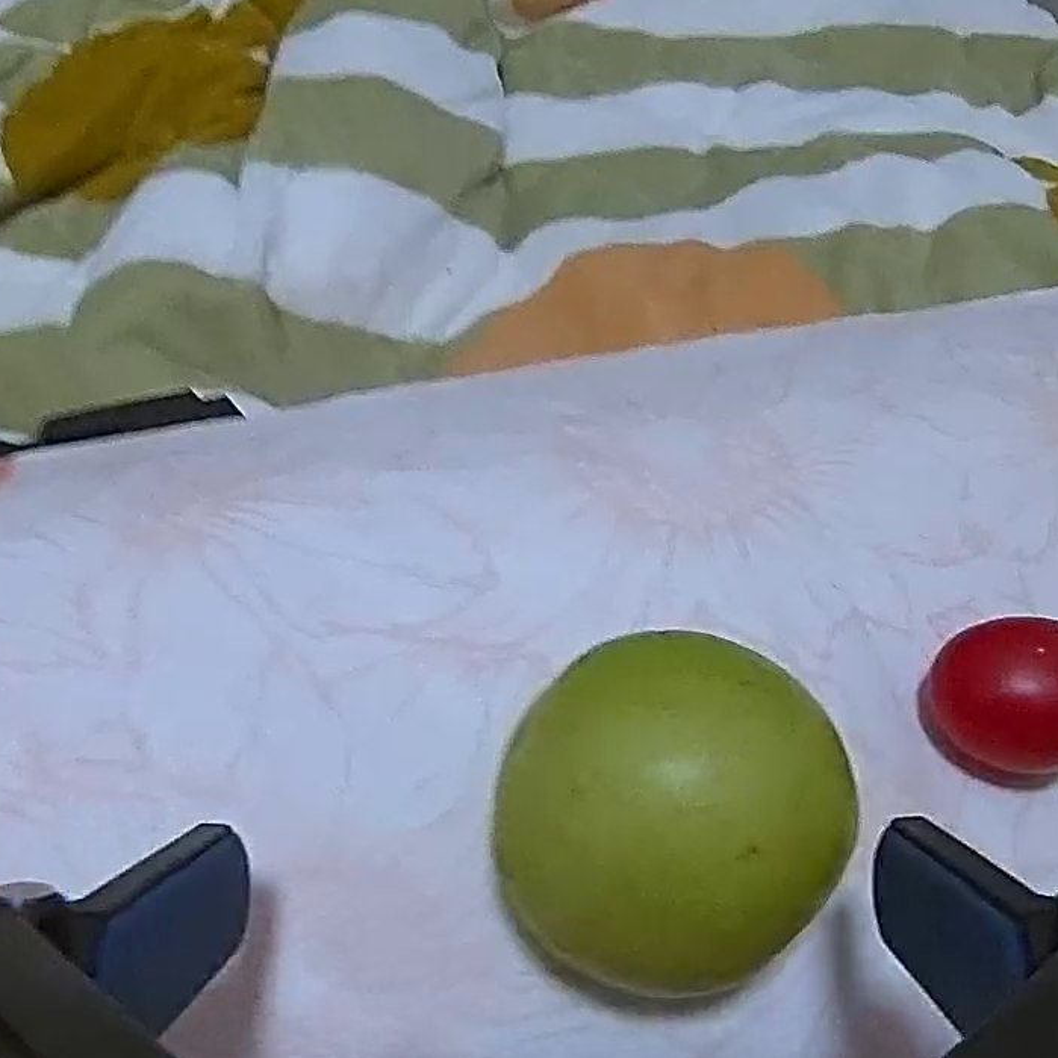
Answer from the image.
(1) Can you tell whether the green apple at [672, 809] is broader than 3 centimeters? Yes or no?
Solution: Yes
